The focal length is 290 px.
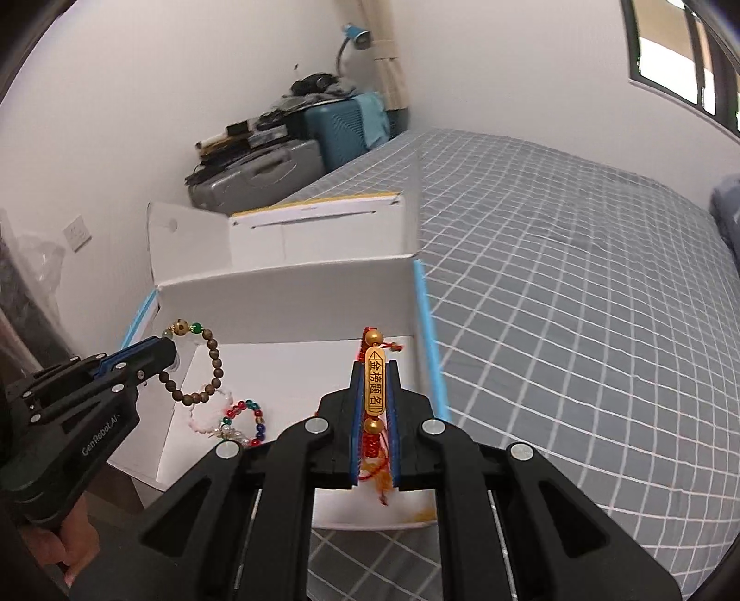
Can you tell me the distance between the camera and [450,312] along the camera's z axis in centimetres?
37.6

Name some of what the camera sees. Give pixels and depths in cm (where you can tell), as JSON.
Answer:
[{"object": "grey checked sheet", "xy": [579, 277], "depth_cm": 40.3}, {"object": "red cord bracelet", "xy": [375, 388]}]

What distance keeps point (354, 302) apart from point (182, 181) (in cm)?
89.1

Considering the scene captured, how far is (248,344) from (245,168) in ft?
2.038

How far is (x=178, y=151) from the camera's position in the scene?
0.711 metres

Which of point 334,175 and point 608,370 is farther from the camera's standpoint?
point 334,175

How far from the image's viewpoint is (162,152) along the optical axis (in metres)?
0.667

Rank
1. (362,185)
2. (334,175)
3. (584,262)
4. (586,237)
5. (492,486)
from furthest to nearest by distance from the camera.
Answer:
(334,175)
(362,185)
(586,237)
(584,262)
(492,486)

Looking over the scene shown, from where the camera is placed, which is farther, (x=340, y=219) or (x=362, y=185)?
(x=362, y=185)

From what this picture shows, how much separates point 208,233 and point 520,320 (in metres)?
0.518

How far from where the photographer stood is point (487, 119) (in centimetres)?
92.2

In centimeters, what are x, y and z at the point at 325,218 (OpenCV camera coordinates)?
(-8.1, -14.8, 49.5)

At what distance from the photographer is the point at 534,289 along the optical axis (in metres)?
0.393

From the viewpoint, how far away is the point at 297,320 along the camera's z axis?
0.336 metres

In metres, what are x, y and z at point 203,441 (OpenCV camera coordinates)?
(-0.200, 0.167, 0.266)

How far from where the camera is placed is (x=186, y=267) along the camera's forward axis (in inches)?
14.48

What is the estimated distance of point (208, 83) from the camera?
0.662 metres

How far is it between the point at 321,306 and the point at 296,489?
274 mm
